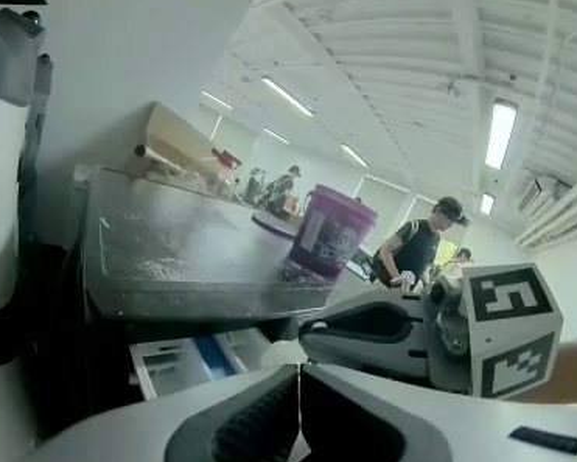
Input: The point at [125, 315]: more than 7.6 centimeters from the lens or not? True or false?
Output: true
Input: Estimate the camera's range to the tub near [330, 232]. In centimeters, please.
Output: Its depth is about 47.4 centimeters.
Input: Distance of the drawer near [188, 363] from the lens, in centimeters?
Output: I'd say 20.3 centimeters.
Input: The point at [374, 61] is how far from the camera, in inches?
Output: Depth: 87.8 inches.
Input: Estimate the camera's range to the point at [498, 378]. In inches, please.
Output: That's 4.1 inches.
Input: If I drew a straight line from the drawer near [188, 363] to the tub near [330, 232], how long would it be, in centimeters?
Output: roughly 35.2 centimeters
